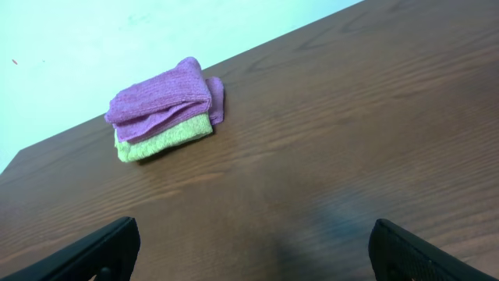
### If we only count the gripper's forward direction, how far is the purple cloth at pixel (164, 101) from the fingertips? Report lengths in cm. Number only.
27.3

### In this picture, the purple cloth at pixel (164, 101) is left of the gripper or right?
left

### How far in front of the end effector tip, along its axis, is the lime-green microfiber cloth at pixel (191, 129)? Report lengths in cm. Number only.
27.5

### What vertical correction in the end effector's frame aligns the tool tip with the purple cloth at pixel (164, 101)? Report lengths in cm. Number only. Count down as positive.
3.4

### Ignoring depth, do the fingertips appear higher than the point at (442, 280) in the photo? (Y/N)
Y

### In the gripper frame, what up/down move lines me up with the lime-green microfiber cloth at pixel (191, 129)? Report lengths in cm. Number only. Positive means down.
7.8

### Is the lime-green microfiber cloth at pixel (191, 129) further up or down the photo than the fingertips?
up

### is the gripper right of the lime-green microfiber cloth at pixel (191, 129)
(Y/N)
Y

